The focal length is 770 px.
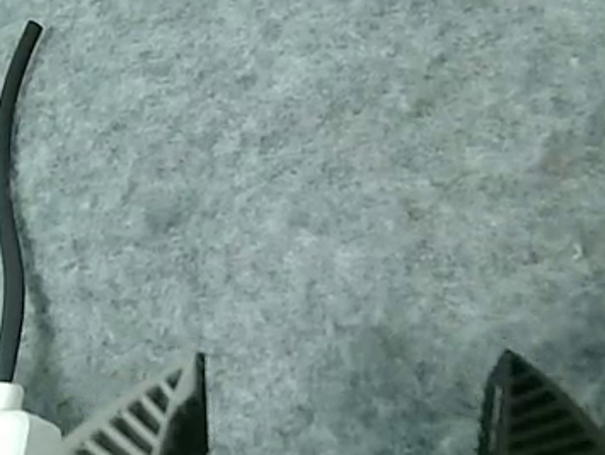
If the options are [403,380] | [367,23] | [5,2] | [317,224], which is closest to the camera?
[403,380]

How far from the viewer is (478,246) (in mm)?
179

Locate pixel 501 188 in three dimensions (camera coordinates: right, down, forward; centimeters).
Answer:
(4.7, -0.9, 18.3)

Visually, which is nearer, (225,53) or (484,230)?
(484,230)

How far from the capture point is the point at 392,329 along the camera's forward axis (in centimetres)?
17.6

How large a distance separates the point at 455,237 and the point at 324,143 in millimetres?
45

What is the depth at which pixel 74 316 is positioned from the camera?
0.204m

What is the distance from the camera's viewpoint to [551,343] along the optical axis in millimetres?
164

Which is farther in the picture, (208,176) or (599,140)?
(208,176)

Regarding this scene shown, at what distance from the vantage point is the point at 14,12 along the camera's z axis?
0.269m

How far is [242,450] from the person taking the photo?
0.174m

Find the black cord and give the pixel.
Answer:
(2, 218)

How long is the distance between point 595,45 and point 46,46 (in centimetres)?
17.0

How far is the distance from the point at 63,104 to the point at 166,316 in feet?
0.282

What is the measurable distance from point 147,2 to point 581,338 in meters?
0.169

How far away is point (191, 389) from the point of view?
4.42 inches

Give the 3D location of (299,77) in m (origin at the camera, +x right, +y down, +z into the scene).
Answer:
(-0.001, -0.042, 0.217)

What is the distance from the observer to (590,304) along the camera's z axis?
16.5cm
